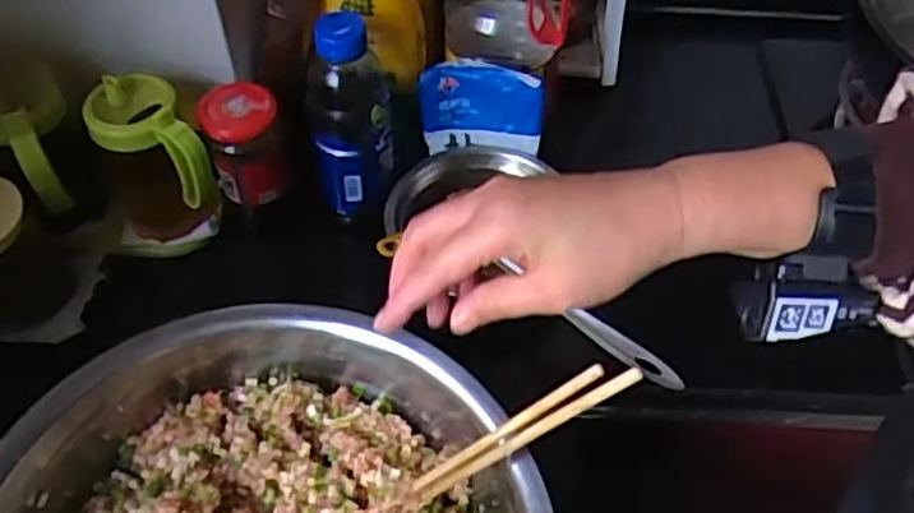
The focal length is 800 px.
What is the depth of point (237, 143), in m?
0.66
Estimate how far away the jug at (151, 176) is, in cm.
68.4
